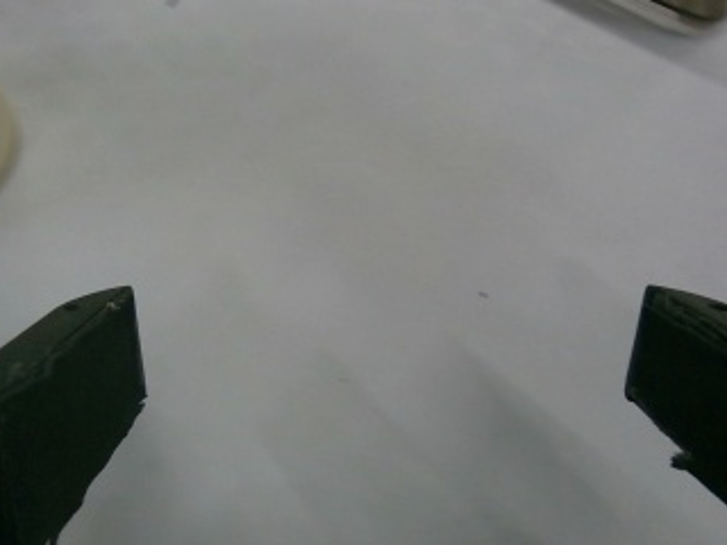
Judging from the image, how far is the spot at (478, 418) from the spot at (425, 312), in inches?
1.2 inches
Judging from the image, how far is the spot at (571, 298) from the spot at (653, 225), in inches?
1.5 inches
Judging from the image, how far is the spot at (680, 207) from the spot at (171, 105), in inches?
6.8 inches
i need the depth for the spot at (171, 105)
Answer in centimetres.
17.3 centimetres
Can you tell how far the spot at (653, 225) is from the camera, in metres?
0.153 metres
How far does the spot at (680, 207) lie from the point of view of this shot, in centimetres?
15.7 centimetres
